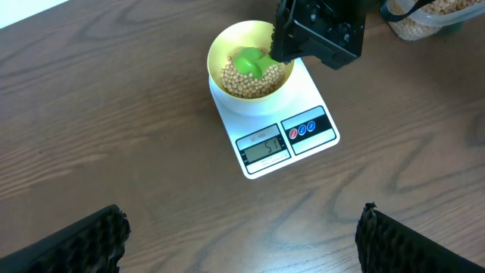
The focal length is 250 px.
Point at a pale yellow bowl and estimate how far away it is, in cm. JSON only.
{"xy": [248, 34], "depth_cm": 35.7}
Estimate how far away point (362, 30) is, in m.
0.20
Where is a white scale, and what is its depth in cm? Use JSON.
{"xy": [289, 131], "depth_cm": 36.3}
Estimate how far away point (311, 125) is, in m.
0.36
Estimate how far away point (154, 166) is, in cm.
38.8
